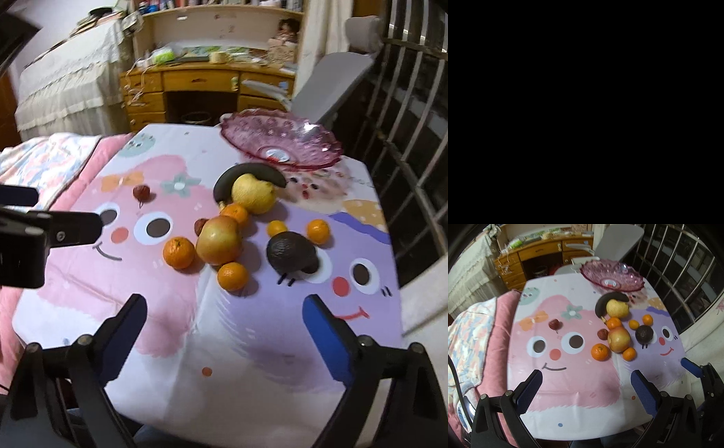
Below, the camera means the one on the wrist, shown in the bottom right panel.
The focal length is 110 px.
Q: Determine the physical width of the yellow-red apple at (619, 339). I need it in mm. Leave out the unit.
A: 60
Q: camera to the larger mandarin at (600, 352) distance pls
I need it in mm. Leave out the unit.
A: 262
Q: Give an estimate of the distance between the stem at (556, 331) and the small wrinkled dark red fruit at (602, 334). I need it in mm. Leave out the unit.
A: 138
